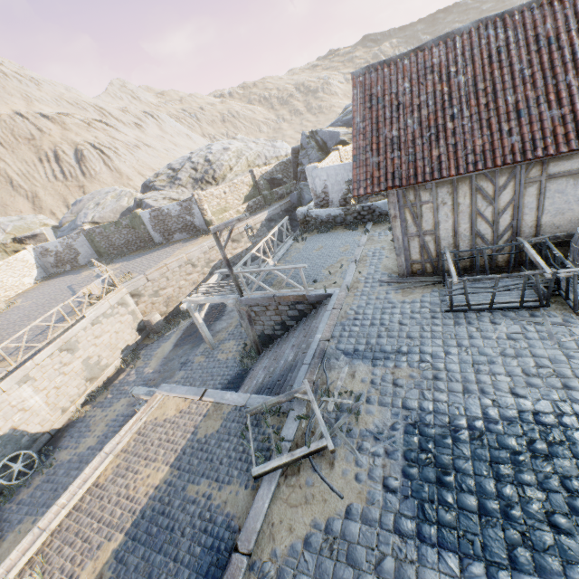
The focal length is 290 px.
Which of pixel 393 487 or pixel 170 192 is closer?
pixel 393 487

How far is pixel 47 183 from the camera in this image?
4688cm

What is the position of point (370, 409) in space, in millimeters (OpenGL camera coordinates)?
(1592, -2357, -5691)

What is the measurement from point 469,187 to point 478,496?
6659 mm

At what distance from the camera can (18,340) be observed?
599 inches

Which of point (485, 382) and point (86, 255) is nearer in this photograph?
point (485, 382)

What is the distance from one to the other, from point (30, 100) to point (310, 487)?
298 feet

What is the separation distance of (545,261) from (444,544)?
22.3ft

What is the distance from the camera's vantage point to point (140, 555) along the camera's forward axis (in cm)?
471

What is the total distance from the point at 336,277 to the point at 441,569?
8.19 metres

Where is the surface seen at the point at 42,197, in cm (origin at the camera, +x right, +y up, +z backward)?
(-3843, 1426, -4497)

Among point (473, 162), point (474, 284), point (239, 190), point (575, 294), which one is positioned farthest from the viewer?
point (239, 190)

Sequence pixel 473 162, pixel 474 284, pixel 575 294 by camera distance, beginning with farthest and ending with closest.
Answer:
1. pixel 474 284
2. pixel 473 162
3. pixel 575 294

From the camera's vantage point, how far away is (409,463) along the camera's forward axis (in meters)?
4.66

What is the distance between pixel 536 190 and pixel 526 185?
280 mm

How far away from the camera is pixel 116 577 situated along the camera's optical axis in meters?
4.54

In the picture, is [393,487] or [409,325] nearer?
[393,487]

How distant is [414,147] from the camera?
7773 millimetres

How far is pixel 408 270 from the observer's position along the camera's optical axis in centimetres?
906

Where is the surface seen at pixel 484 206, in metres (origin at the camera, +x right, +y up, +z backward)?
(5.01, 2.13, -7.44)

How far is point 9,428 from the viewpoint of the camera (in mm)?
11602

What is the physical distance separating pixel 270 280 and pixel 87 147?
5743cm

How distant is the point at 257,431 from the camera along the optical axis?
6.07 m
